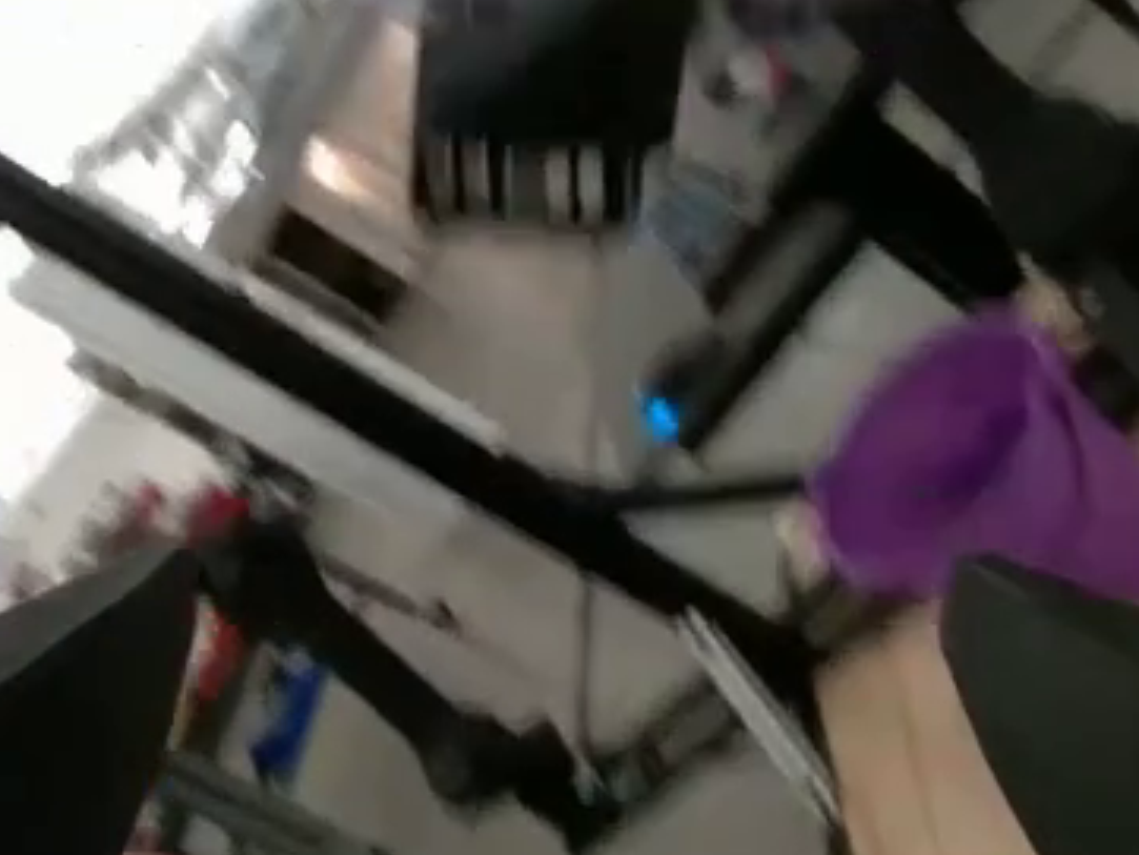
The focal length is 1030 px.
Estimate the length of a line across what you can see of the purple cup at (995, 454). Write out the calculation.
True span ≈ 15.8 cm
Endpoints: (835, 452), (1137, 457)
Span in the image = √((1137 − 835)² + (457 − 452)²) = 302 px
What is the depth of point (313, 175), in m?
5.220
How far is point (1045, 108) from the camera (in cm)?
54.2
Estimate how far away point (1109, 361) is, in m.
0.631
